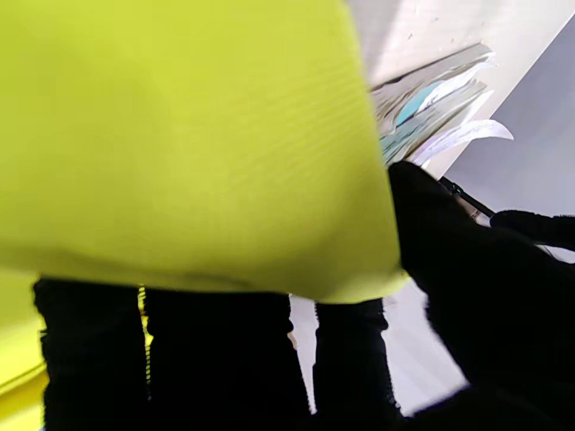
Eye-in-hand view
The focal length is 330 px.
### Which of these two is further from the camera: the spot at [456, 130], the spot at [541, 112]?
The spot at [541, 112].

### Next: the spot at [407, 30] or the spot at [459, 175], which is closer to the camera?
The spot at [407, 30].

### For this image, determine the depth of the spot at [305, 334].
58.9 cm.

### Distance between the spot at [541, 112] and the spot at [459, 175] please
24.3 cm.

